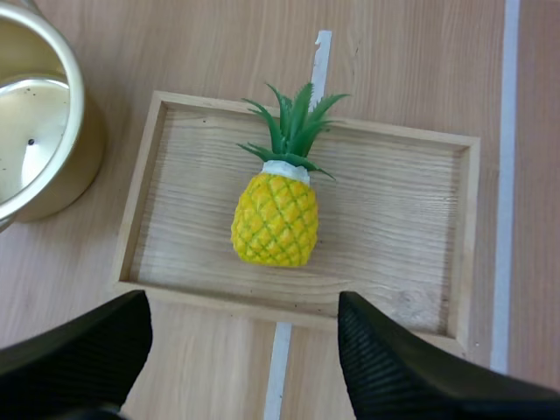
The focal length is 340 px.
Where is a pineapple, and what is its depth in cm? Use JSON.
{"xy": [275, 225], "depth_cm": 20.9}
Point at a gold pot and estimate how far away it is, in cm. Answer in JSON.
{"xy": [51, 127], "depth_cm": 28.7}
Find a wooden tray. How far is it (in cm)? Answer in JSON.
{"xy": [397, 214], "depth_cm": 26.5}
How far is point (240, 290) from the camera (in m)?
0.259
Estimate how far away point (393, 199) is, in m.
0.267
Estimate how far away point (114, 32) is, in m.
0.306
